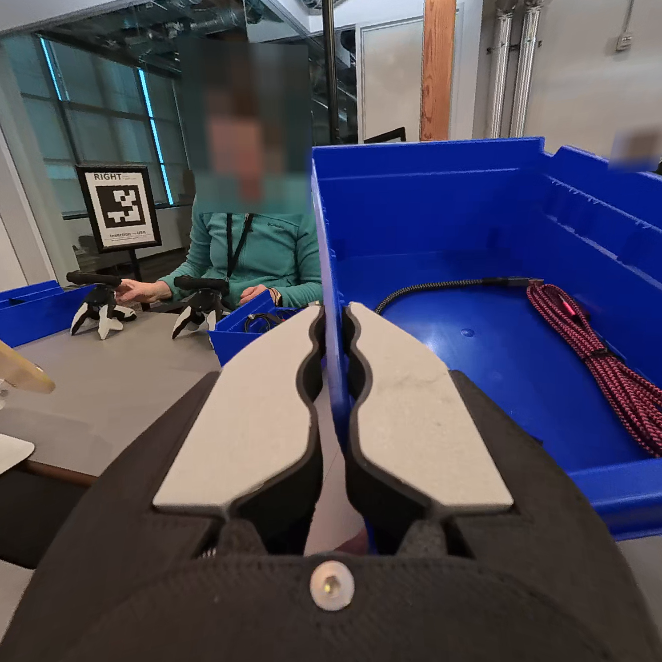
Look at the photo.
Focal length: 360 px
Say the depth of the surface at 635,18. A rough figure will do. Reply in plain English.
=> 336 centimeters.
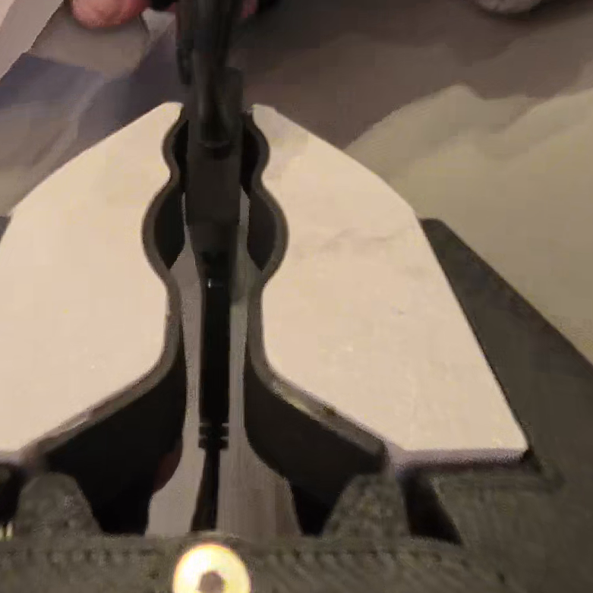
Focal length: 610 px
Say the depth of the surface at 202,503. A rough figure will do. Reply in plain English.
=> 18 centimeters.
